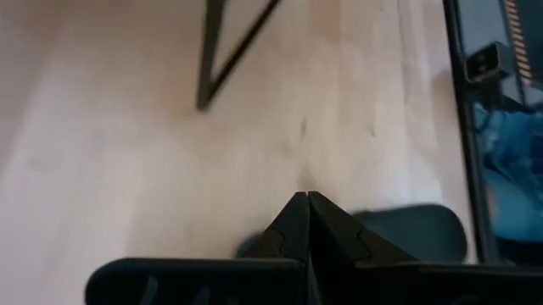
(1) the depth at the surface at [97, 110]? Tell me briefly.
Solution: Close to 23.8 cm.
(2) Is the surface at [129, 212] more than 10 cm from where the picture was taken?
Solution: yes
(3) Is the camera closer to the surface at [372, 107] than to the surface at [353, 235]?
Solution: no
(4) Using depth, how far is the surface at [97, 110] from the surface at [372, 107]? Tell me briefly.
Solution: Around 29.5 cm, point to point.
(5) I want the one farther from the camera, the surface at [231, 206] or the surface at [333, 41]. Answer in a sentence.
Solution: The surface at [333, 41] sits farther back.
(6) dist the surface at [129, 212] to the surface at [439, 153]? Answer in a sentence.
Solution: I get 36.3 cm.
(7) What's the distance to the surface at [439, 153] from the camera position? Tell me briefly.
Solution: Roughly 35.5 cm.
